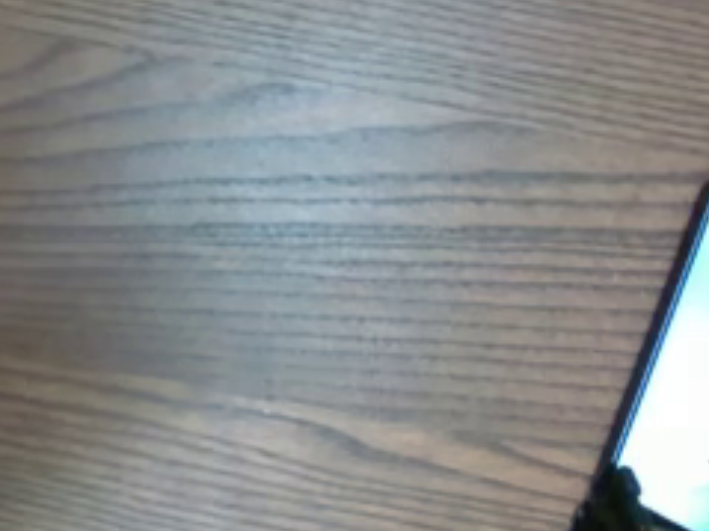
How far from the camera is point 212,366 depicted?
36.4 centimetres

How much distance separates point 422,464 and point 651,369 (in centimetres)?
9.3

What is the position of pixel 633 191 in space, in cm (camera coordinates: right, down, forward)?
(10.3, -2.9, 40.4)

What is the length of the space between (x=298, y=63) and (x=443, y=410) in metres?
0.143

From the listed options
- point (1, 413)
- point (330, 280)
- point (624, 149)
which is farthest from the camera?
point (624, 149)

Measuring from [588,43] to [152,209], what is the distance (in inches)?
7.07

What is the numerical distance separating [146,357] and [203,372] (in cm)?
2.2

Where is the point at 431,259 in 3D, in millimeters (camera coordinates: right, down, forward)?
(27, -3, 384)

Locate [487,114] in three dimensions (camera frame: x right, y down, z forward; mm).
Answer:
(48, -58, 387)

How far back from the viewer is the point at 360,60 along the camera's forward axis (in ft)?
1.223

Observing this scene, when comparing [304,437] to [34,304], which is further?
[304,437]

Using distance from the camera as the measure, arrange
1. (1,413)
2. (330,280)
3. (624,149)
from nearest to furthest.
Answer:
(1,413) → (330,280) → (624,149)

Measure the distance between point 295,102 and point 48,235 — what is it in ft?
0.346

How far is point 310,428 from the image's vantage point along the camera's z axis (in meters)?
0.375

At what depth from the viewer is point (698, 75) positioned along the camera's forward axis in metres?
0.408

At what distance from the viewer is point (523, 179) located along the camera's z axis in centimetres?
39.2

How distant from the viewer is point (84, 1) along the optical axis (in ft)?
1.127

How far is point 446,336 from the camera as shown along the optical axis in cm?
38.7

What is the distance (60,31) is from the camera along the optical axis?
342 mm

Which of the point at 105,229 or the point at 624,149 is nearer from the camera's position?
the point at 105,229

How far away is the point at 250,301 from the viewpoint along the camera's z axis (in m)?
0.366

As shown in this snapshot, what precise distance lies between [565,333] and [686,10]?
13.4 cm

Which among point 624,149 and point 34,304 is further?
point 624,149
